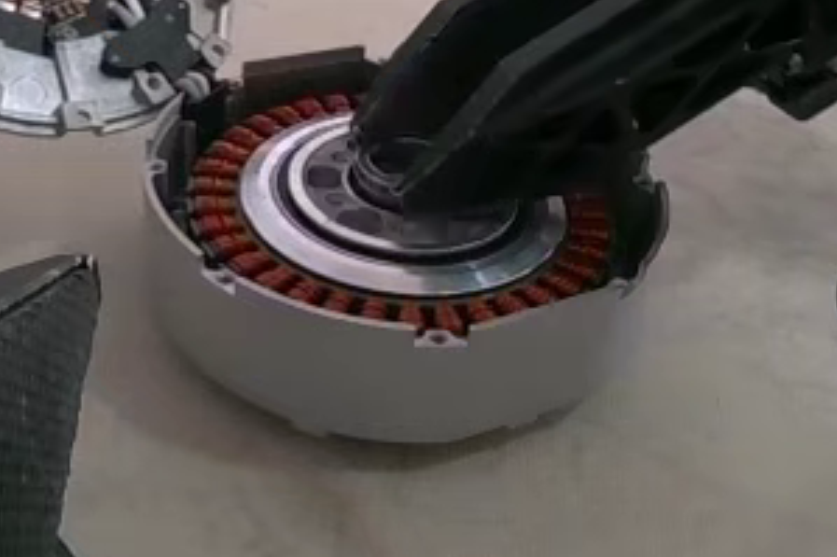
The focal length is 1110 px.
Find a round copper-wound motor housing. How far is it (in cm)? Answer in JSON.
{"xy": [354, 320], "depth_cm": 15.9}
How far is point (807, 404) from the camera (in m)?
0.192
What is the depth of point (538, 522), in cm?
16.5
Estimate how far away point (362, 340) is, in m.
0.159
